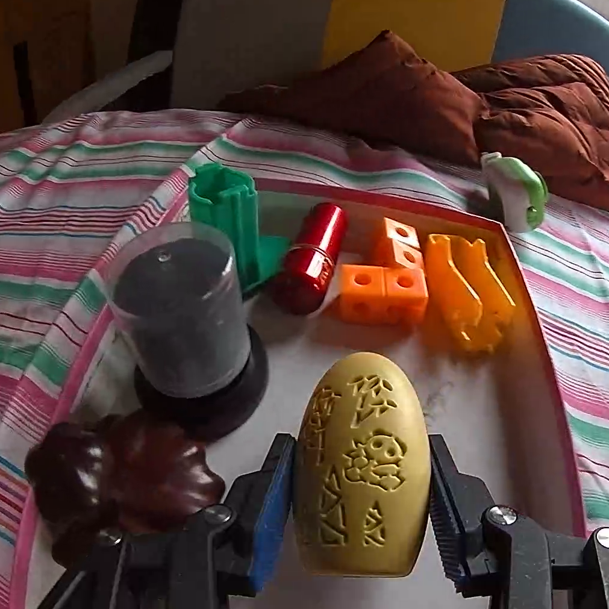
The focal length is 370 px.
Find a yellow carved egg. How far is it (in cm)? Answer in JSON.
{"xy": [364, 462], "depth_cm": 9.3}
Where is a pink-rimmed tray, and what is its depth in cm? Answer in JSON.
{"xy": [550, 384], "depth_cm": 14.2}
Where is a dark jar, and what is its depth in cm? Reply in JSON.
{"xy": [183, 311], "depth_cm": 9.3}
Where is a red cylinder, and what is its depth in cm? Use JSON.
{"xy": [315, 257], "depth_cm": 16.6}
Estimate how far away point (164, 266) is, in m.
0.097
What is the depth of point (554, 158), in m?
0.311
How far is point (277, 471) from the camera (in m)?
0.093
